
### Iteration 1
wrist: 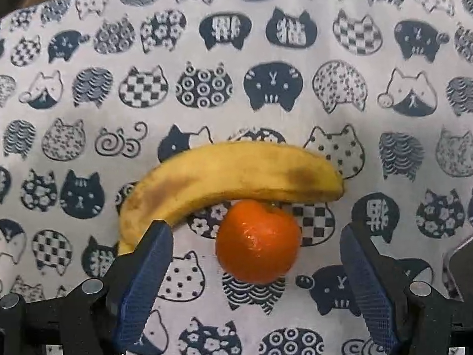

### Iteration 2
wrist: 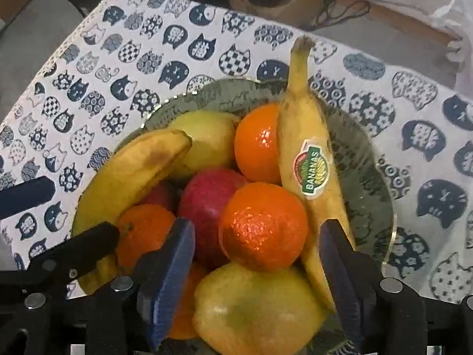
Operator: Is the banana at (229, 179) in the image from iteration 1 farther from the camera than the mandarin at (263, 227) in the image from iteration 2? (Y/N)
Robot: Y.
